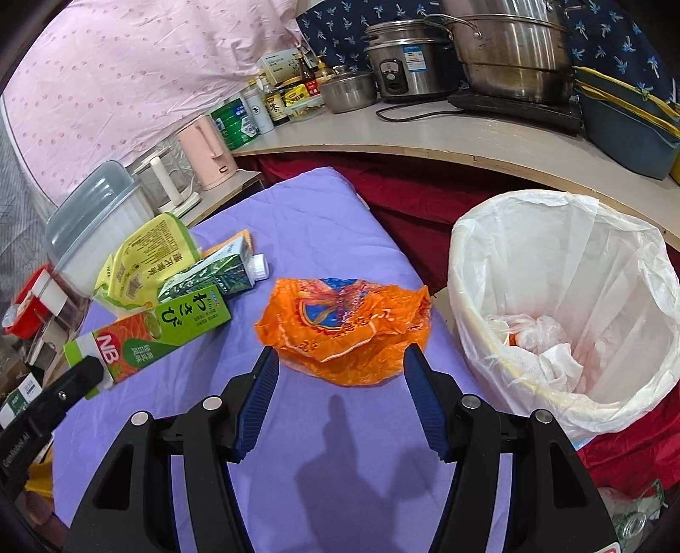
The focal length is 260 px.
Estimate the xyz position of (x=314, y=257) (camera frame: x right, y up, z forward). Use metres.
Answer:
(-0.030, 0.031, 0.284)

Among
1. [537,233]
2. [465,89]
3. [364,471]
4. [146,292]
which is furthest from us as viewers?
[465,89]

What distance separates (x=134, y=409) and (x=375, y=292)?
0.951ft

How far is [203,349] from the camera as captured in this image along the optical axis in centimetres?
23.7

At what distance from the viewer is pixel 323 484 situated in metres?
0.132

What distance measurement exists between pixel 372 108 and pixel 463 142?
43.6cm

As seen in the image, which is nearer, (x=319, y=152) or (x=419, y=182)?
(x=419, y=182)

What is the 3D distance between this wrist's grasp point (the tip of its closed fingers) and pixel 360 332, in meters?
0.038

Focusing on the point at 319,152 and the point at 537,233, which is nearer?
the point at 537,233

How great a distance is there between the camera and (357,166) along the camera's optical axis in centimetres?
54.8

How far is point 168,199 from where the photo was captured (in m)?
0.659

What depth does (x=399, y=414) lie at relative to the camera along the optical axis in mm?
154

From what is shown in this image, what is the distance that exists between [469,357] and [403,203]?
1.323 feet

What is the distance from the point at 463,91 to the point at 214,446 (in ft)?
2.139

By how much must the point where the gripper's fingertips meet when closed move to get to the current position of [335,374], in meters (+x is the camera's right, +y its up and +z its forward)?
(-0.005, -0.024, 0.047)

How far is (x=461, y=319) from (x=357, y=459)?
0.113m

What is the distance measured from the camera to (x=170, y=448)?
58mm

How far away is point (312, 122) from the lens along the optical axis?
2.302 feet

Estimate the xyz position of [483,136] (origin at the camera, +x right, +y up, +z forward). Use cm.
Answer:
(21.9, 23.3, 31.8)

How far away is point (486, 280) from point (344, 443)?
0.229 meters

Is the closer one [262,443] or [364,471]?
[364,471]

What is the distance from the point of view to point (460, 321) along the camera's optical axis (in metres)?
0.162

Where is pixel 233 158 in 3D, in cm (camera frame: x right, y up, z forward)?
(-39.5, 46.5, 82.2)

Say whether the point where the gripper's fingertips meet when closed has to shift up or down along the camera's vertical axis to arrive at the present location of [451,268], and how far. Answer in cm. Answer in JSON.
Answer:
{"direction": "up", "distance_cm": 5.0}

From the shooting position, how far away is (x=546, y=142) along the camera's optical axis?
268 mm

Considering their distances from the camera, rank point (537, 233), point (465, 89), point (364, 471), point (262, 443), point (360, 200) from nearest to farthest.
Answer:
point (364, 471) → point (262, 443) → point (537, 233) → point (360, 200) → point (465, 89)

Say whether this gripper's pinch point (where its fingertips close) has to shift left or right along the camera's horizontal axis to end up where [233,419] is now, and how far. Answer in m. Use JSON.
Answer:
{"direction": "left", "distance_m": 0.035}
